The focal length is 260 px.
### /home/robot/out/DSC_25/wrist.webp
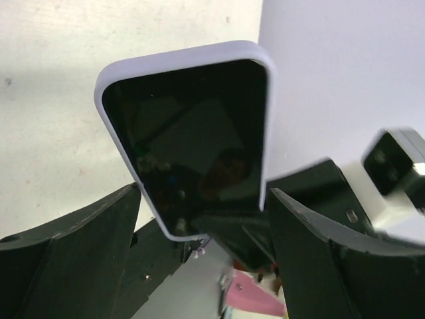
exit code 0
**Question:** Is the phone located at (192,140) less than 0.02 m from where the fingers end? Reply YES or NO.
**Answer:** NO

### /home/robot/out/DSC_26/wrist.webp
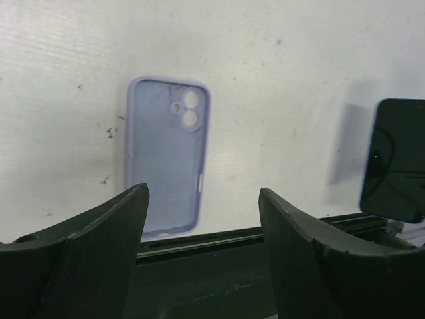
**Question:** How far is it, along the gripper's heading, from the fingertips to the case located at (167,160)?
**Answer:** 0.079 m

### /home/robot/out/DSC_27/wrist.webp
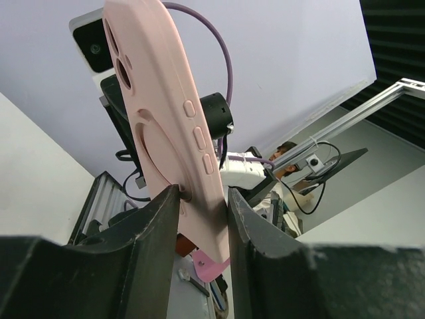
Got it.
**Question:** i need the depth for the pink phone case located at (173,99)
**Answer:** 0.115 m

